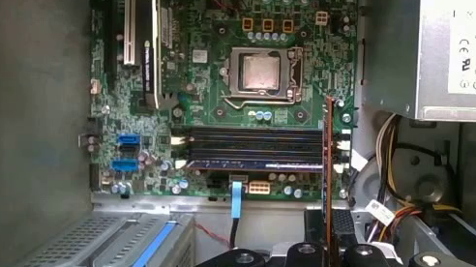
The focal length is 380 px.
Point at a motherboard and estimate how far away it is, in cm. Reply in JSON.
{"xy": [223, 51], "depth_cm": 35.3}
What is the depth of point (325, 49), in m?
0.356
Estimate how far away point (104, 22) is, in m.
0.344
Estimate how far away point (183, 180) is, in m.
0.354
